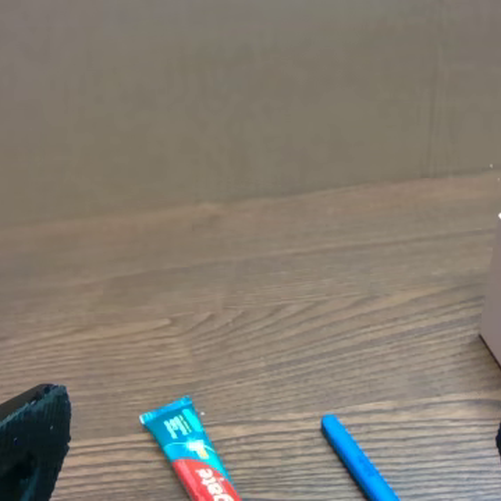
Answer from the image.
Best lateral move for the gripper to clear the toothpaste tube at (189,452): right.
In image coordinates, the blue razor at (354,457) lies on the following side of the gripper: right.
